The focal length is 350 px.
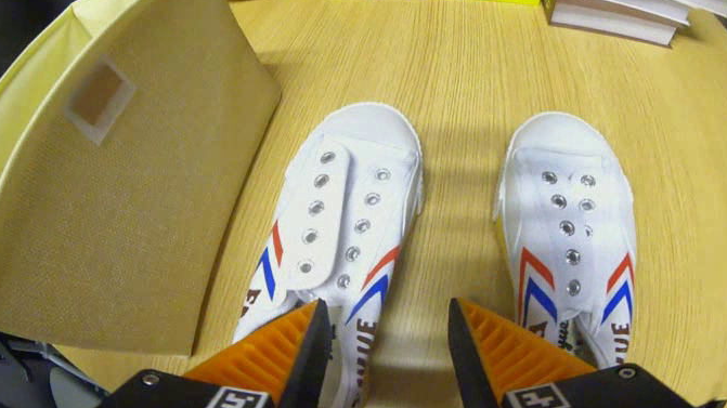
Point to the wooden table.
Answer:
(711,171)

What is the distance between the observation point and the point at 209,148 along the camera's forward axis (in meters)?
0.217

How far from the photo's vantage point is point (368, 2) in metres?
0.356

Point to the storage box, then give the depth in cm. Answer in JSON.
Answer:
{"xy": [116, 193], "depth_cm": 14.6}

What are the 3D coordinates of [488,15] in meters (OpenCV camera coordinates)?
(0.133, -0.230, 0.314)

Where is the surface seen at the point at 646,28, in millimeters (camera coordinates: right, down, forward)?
(303, -205, 243)

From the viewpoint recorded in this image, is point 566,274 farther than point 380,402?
No

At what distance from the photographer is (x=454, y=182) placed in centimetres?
23.2

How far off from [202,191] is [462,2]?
1.151 feet

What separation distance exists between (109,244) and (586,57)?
0.407 metres

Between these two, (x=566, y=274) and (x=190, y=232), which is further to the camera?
(x=190, y=232)

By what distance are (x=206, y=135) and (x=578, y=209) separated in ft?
0.740

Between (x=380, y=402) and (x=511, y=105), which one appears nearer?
(x=380, y=402)

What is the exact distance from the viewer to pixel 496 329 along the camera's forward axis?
0.118m

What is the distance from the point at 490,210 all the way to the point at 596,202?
0.235 feet

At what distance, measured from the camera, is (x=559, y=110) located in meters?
0.243

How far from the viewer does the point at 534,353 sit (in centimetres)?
9.8

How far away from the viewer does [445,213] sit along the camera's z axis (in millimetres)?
223

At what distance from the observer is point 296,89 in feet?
0.997
